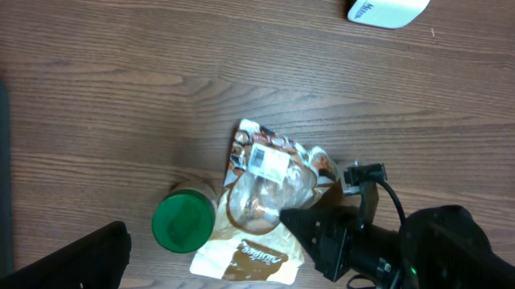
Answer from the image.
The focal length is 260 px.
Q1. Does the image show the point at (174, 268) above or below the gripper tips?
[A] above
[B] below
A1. [B]

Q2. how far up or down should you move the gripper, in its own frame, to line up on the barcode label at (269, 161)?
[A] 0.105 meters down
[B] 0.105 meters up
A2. [A]

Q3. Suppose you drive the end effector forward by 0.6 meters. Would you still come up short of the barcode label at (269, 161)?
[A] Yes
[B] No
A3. [B]

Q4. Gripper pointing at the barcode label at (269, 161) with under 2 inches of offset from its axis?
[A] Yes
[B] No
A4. [B]

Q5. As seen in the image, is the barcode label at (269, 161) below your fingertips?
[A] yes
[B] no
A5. [B]

